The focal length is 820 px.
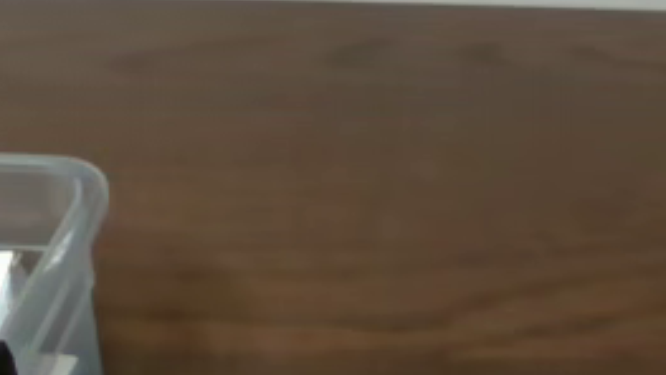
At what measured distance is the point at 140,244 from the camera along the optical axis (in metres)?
0.385

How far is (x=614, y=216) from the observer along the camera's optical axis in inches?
15.49

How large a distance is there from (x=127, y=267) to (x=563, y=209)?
205 millimetres

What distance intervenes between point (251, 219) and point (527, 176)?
0.143m

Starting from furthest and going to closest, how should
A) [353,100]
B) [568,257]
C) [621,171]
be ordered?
[353,100]
[621,171]
[568,257]

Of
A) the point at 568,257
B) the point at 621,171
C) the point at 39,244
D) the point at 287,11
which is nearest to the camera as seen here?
the point at 39,244

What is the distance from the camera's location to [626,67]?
1.714ft

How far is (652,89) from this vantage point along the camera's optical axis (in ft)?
1.628

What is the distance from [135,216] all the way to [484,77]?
23.4 cm

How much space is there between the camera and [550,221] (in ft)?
1.289

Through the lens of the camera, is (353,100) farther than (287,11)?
No

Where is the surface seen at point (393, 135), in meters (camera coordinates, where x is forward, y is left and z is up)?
(0.457, -0.035, 0.029)

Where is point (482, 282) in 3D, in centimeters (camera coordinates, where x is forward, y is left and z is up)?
(35.9, -6.6, -4.1)

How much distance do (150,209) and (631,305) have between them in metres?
0.226

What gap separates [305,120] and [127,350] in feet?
0.596

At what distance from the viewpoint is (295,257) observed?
1.235 feet

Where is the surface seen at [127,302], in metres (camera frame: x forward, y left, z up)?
(0.355, 0.083, -0.046)

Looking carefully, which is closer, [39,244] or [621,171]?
[39,244]

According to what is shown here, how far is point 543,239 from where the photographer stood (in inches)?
15.04

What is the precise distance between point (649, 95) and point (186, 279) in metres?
0.305

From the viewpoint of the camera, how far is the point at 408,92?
498 millimetres

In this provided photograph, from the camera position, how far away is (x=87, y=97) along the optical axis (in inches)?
19.43

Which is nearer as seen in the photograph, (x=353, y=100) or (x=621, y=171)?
(x=621, y=171)
